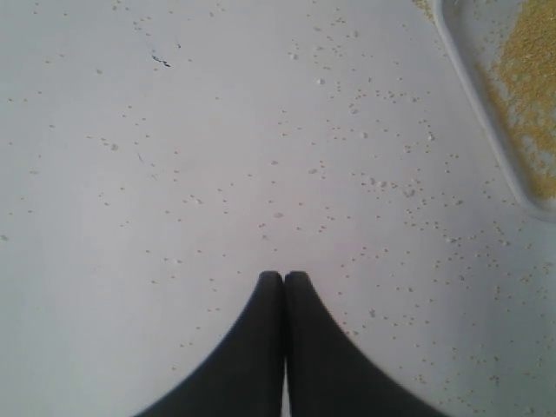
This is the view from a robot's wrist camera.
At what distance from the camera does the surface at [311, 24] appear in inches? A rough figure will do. 12
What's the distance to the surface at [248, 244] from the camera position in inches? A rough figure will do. 12
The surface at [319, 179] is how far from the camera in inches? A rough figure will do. 12
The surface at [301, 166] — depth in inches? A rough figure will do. 12
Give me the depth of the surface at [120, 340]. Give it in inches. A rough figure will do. 11
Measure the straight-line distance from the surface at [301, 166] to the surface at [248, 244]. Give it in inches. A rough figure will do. 3
